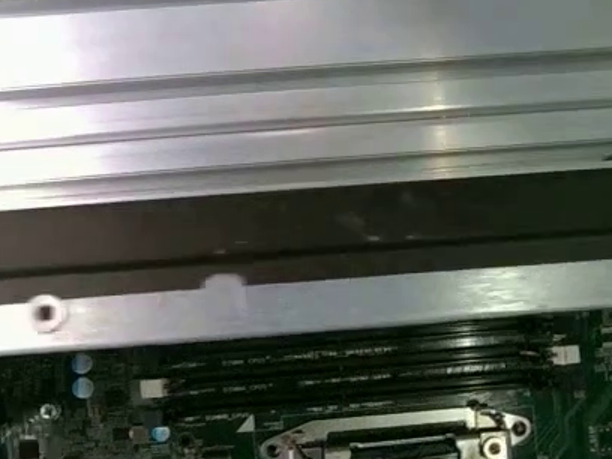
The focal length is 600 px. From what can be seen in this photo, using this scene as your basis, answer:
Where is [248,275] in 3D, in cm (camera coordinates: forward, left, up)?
(7.6, 0.7, -0.6)

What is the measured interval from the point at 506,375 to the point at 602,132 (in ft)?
0.411

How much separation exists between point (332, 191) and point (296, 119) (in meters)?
0.194

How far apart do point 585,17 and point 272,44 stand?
0.458 ft

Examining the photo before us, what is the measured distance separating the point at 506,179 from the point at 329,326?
0.097 ft

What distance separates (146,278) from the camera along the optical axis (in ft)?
0.244

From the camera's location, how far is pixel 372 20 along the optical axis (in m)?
0.268

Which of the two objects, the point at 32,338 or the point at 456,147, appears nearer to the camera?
the point at 32,338

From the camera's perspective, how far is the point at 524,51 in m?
0.277

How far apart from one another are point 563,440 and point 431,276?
7.46 inches

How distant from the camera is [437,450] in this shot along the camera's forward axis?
0.221 m

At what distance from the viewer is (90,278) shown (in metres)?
0.073

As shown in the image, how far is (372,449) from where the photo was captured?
0.716 feet

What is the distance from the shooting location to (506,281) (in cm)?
8.0

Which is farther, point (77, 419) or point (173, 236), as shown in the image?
point (77, 419)

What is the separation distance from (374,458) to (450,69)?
168mm

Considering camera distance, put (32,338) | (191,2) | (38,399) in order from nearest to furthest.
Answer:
1. (32,338)
2. (38,399)
3. (191,2)

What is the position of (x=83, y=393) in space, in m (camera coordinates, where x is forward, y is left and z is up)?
(0.204, 0.080, -0.059)

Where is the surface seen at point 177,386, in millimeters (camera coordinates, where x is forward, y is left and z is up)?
(210, 46, -57)

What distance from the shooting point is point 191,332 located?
7.5cm

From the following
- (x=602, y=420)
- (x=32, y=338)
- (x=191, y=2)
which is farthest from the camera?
(x=191, y=2)

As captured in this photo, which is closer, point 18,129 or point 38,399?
point 38,399

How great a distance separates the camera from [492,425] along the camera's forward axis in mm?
228
